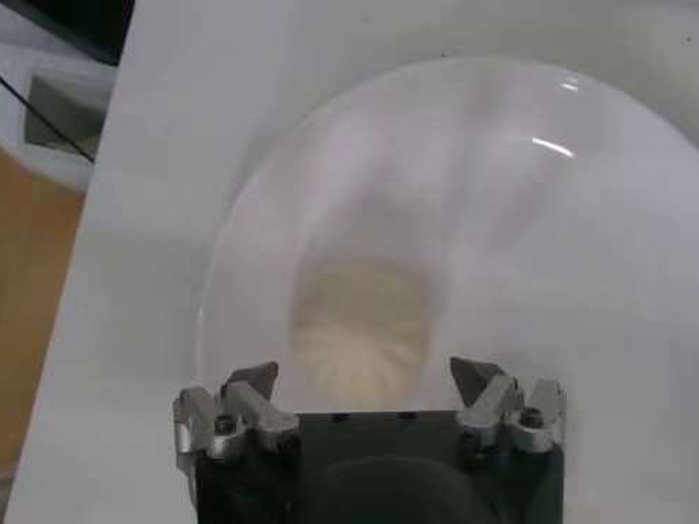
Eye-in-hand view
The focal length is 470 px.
Next, the distance between the bun @ (363, 326) and the surface at (676, 440). Give it in centimetres. -> 18.9
Calculate the distance from the surface at (195, 46) to the plate @ (578, 255). Give it in centimetres. -> 27.0
Measure the straight-line distance from the surface at (123, 353) to the surface at (301, 332). Give it in centimetres. -> 11.2
In three-dimensional space, how far apart are the surface at (338, 113) and the surface at (575, 208) (centimetres)? -> 15.0
Range to the bun @ (363, 326) (centimetres)? -> 27.5
